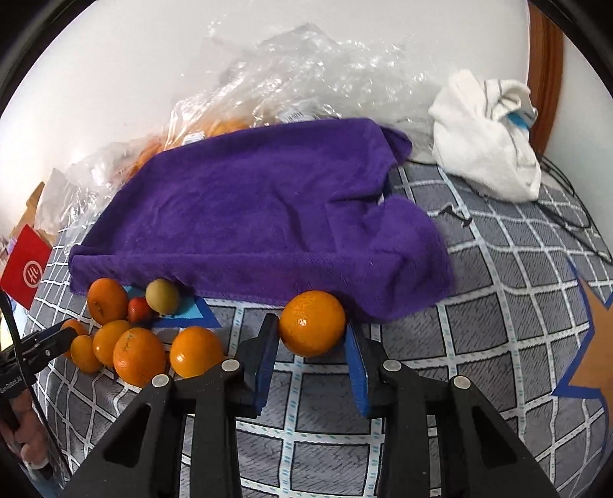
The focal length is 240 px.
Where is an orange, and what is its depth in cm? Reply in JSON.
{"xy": [311, 324], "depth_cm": 10.1}
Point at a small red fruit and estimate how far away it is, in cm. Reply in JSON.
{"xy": [139, 312], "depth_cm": 14.0}
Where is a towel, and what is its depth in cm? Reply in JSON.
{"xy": [267, 215], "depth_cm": 19.4}
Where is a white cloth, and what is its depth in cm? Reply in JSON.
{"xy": [479, 146], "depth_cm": 15.1}
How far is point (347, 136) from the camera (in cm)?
23.5
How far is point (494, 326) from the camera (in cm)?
10.6
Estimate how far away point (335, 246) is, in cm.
16.1
